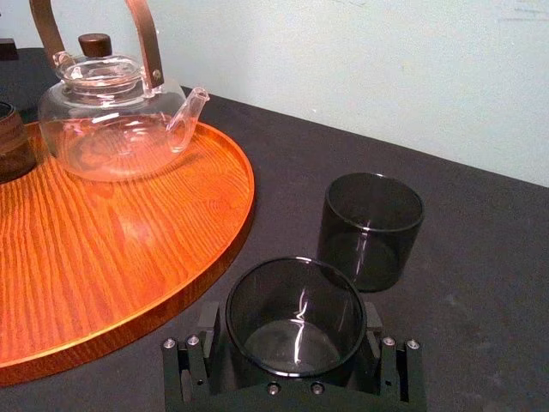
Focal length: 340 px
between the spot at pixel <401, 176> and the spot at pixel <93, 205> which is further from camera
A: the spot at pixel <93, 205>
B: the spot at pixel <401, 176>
B
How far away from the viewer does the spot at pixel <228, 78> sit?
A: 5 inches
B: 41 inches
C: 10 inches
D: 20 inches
D
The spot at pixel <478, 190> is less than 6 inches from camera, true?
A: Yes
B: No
B
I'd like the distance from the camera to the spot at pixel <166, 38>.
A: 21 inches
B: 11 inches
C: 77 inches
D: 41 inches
A
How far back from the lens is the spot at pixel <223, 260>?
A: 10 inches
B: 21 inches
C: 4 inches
A
